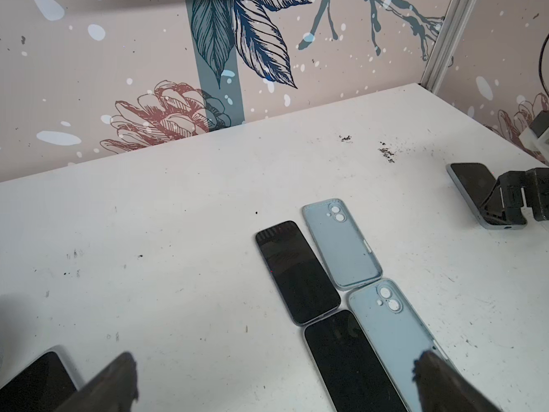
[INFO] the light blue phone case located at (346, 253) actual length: 0.150 m
